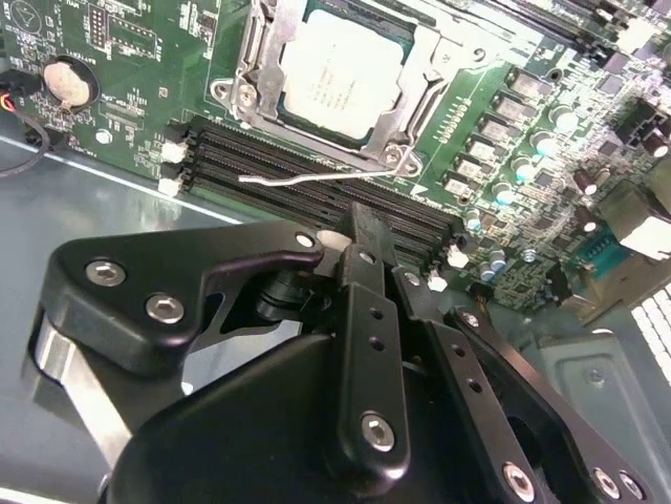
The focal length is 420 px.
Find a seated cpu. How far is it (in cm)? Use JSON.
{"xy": [341, 74], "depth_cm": 16.7}
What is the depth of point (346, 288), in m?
0.101
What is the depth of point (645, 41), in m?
0.140
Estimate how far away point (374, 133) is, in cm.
18.4
